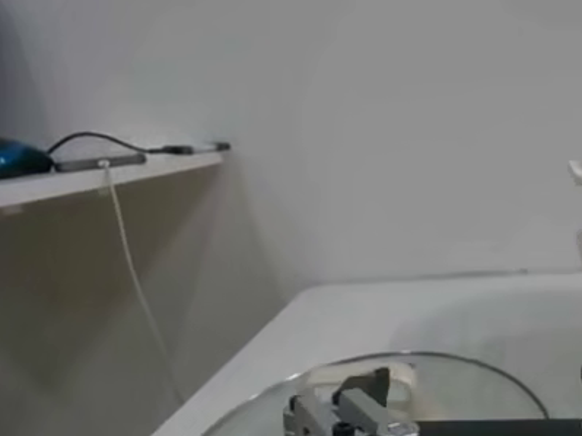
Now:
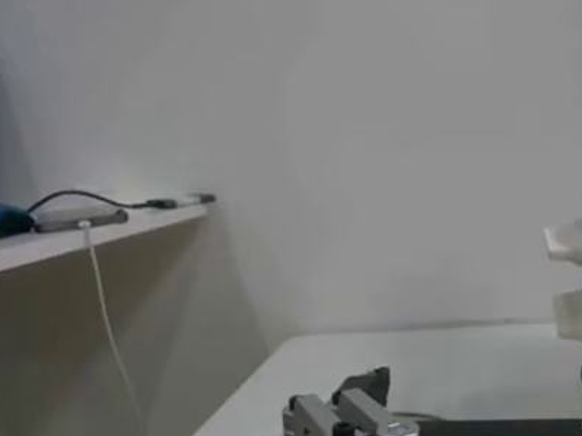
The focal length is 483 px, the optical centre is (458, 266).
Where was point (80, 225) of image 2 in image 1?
[100, 164]
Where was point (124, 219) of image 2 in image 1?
[143, 161]
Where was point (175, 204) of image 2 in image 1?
[192, 151]
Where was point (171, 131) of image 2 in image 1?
[186, 77]
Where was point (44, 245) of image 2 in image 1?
[63, 182]
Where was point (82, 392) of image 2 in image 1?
[106, 341]
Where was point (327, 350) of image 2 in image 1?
[344, 298]
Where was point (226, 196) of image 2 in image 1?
[242, 144]
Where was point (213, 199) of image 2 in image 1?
[229, 147]
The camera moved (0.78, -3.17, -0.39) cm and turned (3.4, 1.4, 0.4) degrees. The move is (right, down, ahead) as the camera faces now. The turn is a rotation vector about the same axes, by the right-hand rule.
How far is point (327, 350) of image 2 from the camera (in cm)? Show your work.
Same point in image 1: (344, 298)
Lens distortion: small
Without the rotation = (344, 298) rotated by (-3.4, -1.4, -0.4) degrees = (331, 328)
Shift in y = 328 - 350 = -22 px
Pixels from centre = 328 - 266 = 62 px
Depth = (focal length * move down - pixels from centre * move ahead) / shift = (483 * (-3.17) - 62 * (-0.39)) / (-22) = (-1531.11 - (-24.18)) / (-22) = -1506.93 / (-22) = 68.5 cm
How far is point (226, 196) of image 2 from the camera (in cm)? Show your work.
Same point in image 1: (242, 144)
Lens distortion: small
Without the rotation = (242, 144) rotated by (-3.4, -1.4, -0.4) degrees = (230, 174)
Shift in y = 174 - 196 = -22 px
Pixels from centre = 174 - 266 = -92 px
Depth = (focal length * move down - pixels from centre * move ahead) / shift = (483 * (-3.17) - (-92) * (-0.39)) / (-22) = (-1531.11 - 35.88) / (-22) = -1566.99 / (-22) = 71.2 cm
